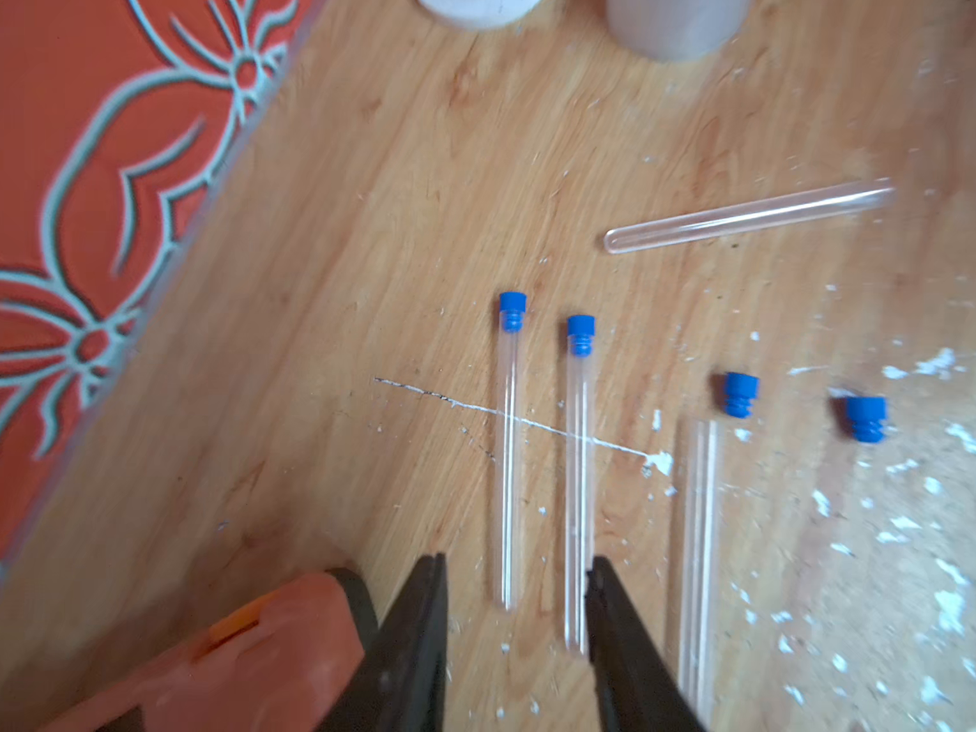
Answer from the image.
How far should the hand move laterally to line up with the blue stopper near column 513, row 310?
5 millimeters left

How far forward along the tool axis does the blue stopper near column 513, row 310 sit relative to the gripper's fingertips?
approx. 172 millimeters

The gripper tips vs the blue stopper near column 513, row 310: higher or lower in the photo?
lower

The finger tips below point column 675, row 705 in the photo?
no

